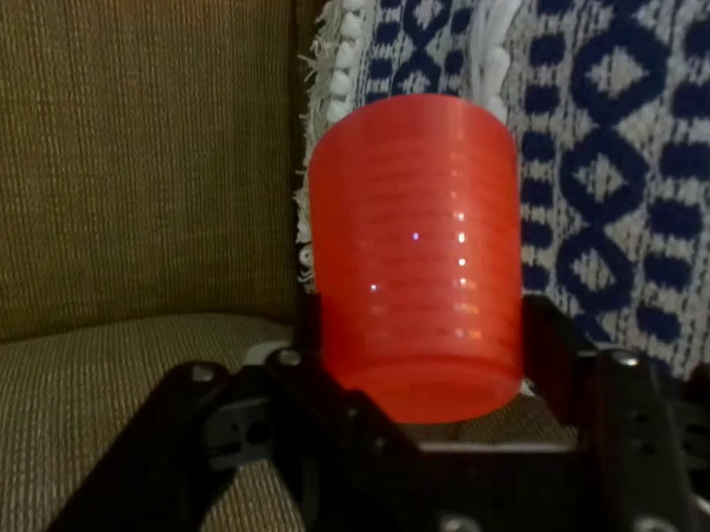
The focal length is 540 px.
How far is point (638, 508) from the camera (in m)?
0.072
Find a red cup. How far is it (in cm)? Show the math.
Pixel: (412, 168)
Edges: (408, 96), (426, 422)
Size in the image = sqrt((426 - 408)^2 + (422 - 96)^2) = 326 px
Actual size: about 9.9 cm
Depth = focal length * actual size / size in the image = 540 * 9.9 / 326 = 16.4 cm
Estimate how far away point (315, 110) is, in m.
0.441
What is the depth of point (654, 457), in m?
0.085
